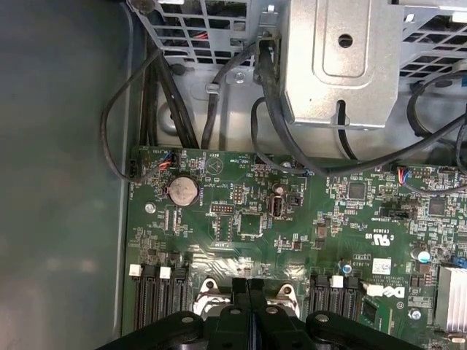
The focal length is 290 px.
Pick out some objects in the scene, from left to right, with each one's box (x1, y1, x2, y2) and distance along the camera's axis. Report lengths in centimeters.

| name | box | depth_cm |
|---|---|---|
| green circuit board | [123, 147, 467, 349] | 20.7 |
| black memory slot | [134, 278, 142, 330] | 20.5 |
| black cable | [147, 69, 158, 146] | 22.0 |
| black cable | [155, 55, 199, 148] | 21.4 |
| black cable | [155, 59, 191, 148] | 21.5 |
| silver coin cell battery | [167, 176, 199, 206] | 20.1 |
| black memory slot | [172, 268, 188, 312] | 19.3 |
| black cable | [201, 43, 255, 149] | 17.4 |
| black cable | [250, 97, 306, 175] | 19.7 |
| black cable | [258, 44, 464, 176] | 13.8 |
| black memory slot | [307, 278, 315, 314] | 20.5 |
| black memory slot | [314, 287, 330, 311] | 20.3 |
| black memory slot | [328, 288, 344, 315] | 20.3 |
| black cable | [337, 101, 358, 160] | 12.3 |
| black memory slot | [342, 289, 358, 320] | 20.2 |
| black cable | [402, 182, 467, 196] | 20.0 |
| black cable | [406, 72, 465, 147] | 19.1 |
| silver heat sink | [435, 267, 467, 332] | 19.7 |
| black cable | [455, 105, 467, 175] | 19.3 |

